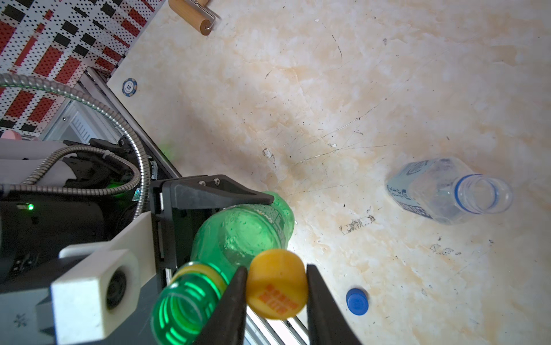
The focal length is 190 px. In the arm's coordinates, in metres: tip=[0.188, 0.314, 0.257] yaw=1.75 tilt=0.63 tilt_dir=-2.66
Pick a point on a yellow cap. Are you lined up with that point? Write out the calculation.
Yellow cap: at (277, 288)
Spot straight below the gripper: (278, 280)
Offset right in the image ≈ 0.002 m
Offset up in the image ≈ 0.002 m
Image right, in the arm's axes = (cos(yaw), sin(yaw)) = (cos(1.75), sin(1.75)) = (-0.178, 0.984)
Image up, in the arm's axes = (-sin(yaw), cos(yaw)) = (-0.984, -0.178)
Move = offset right · image right + offset up · image up = 0.002 · (-0.178, 0.984) + 0.002 · (-0.984, -0.178) = (-0.002, 0.002) m
New position = tip + move = (0.188, 0.314) + (-0.002, 0.002) = (0.186, 0.316) m
Length of the move = √((-0.002)² + 0.002²) = 0.003 m
Lined up (within 0.02 m)? 0.003 < 0.02, so yes
